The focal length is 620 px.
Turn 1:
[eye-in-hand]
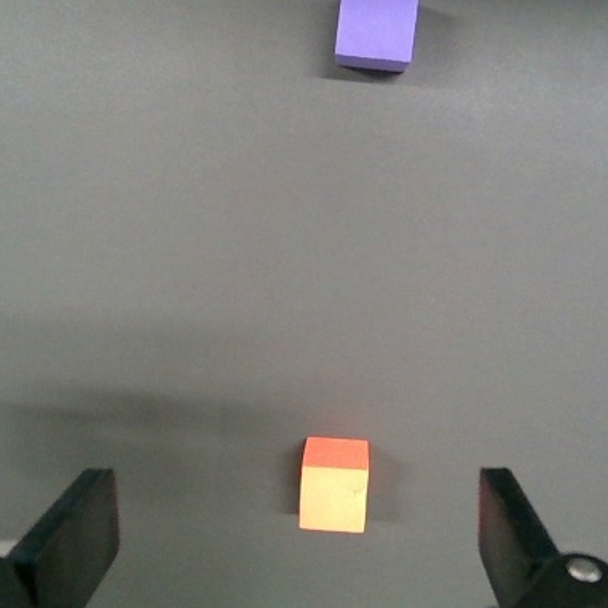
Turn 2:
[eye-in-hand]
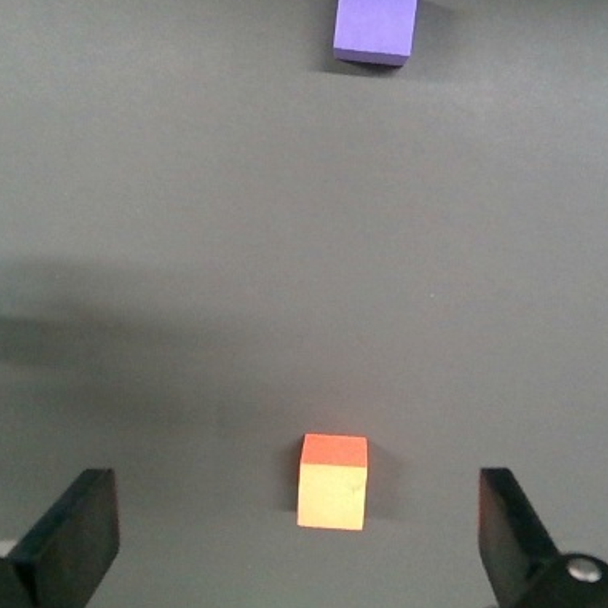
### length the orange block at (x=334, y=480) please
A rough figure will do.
87 millimeters.

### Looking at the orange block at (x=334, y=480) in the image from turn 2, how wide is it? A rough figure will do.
62 millimeters.

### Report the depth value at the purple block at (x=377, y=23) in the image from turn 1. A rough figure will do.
488 millimeters.

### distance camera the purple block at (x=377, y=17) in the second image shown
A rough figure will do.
481 millimeters.

